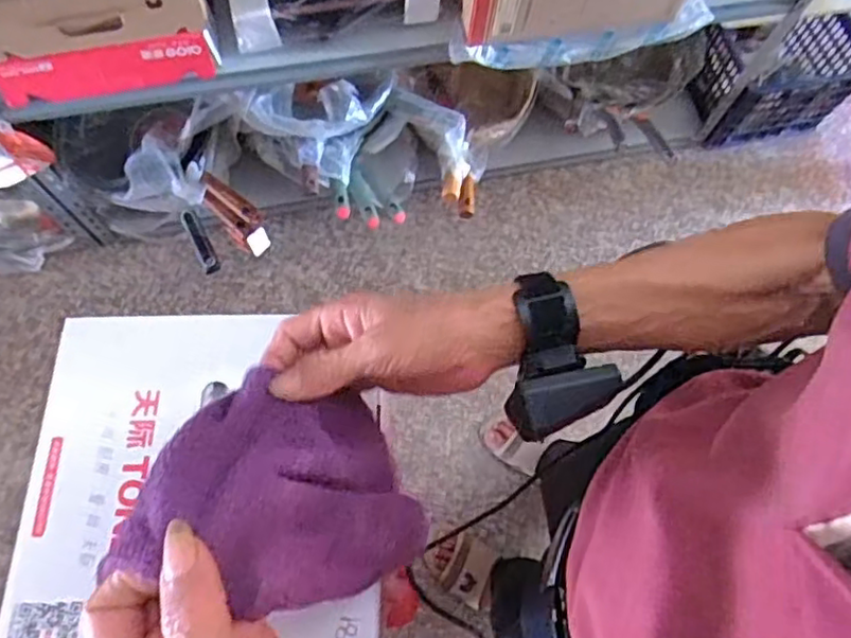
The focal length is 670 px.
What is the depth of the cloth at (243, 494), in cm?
38.5
